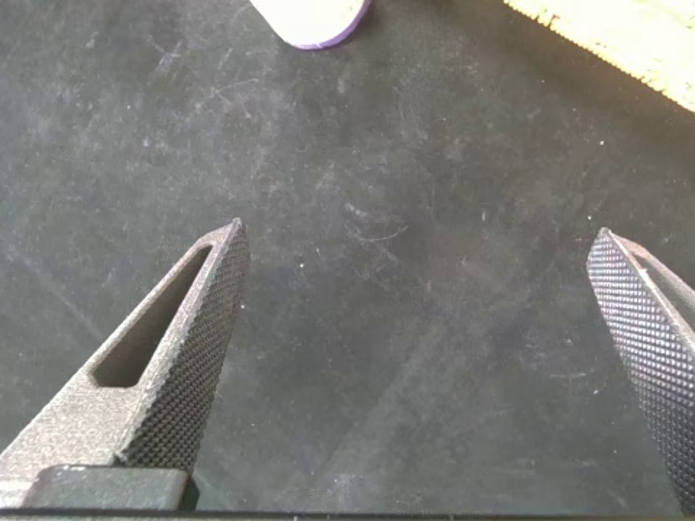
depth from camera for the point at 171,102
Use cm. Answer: 31.3
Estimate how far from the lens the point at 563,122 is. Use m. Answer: 0.244
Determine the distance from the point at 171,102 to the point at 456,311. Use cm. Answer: 22.5
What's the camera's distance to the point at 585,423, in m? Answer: 0.237
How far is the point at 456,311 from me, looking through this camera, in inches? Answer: 10.2
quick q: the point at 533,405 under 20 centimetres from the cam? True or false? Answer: false
